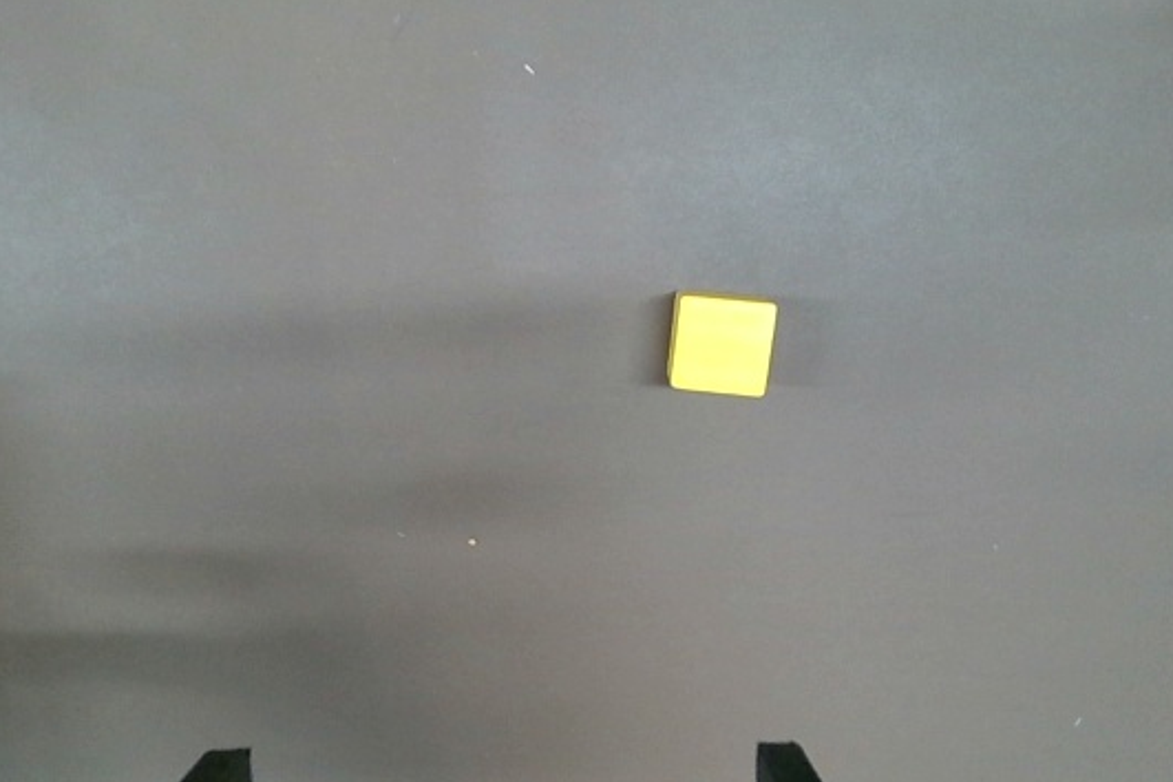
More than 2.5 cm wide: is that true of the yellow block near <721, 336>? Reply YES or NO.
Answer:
YES.
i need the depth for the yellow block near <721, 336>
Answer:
17.5 in.
